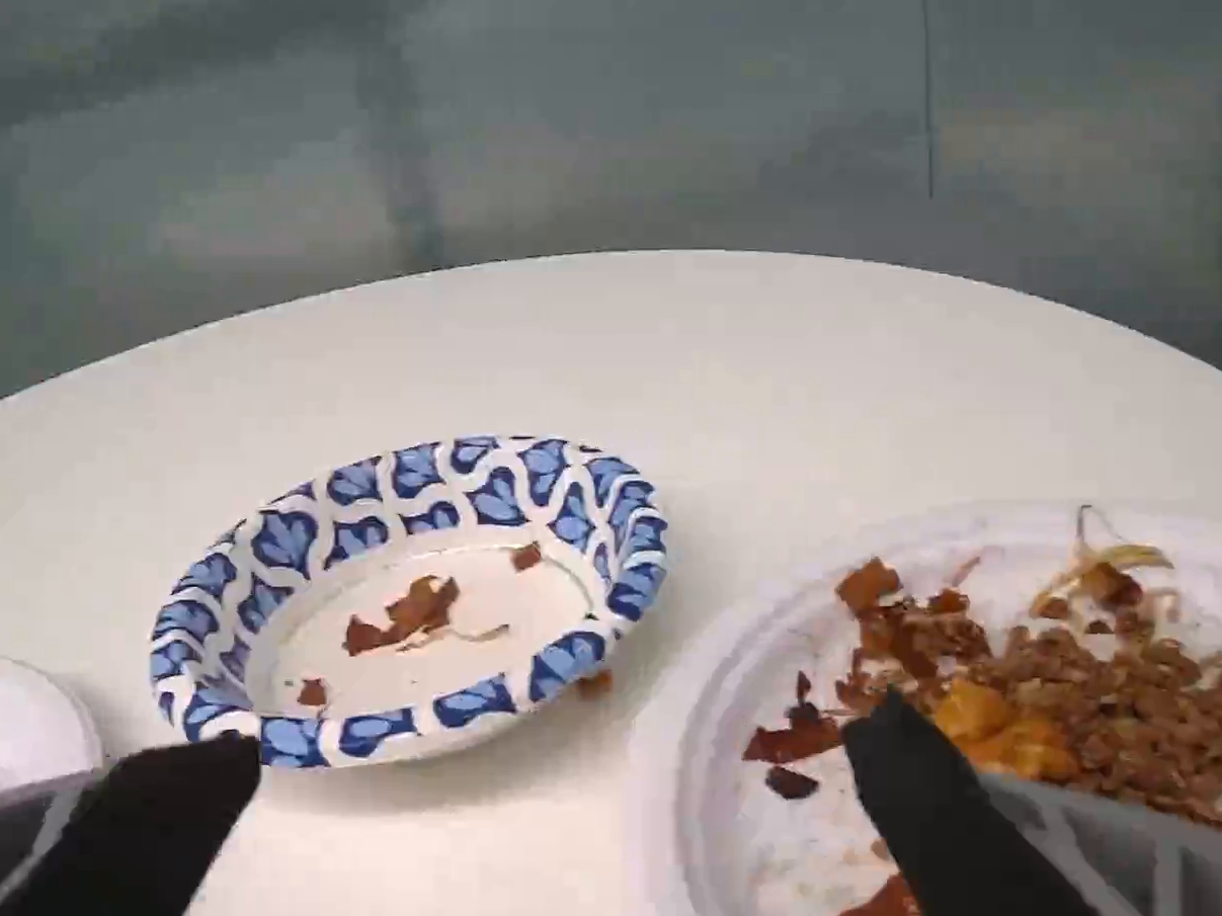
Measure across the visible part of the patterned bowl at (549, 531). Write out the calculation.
Actual span ≈ 17.2 cm
Opposite edges: (150, 671), (667, 536)
Span in pixels = sqrt((667 - 150)^2 + (671 - 536)^2) = 534 px
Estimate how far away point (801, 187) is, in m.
0.811
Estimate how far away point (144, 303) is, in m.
0.892
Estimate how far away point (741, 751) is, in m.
0.284
